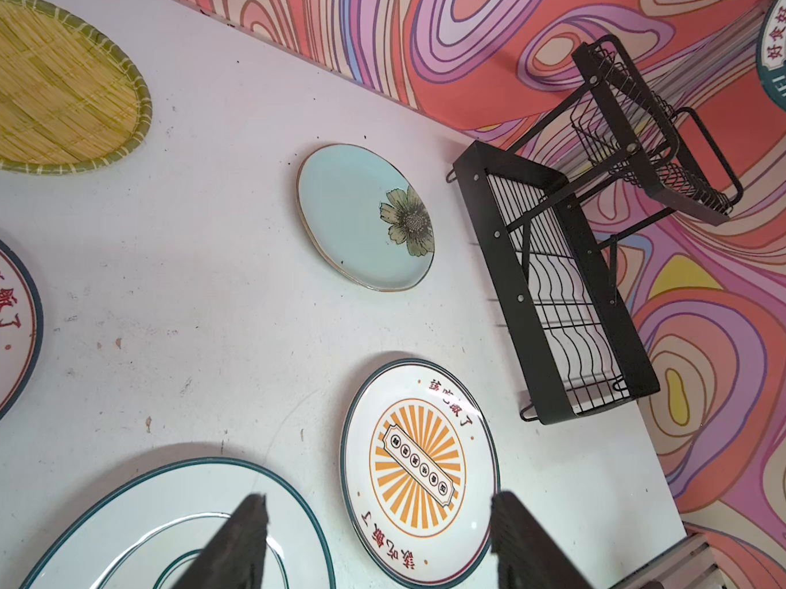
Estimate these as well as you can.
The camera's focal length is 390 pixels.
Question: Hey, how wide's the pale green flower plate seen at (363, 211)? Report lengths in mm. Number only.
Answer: 197

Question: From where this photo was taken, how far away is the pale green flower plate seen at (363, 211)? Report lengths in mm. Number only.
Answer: 497

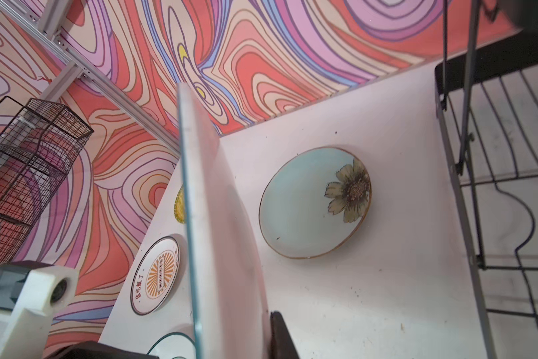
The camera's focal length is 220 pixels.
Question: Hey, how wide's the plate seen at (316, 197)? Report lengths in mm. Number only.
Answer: 200

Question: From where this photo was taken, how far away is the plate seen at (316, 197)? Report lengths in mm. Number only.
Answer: 401

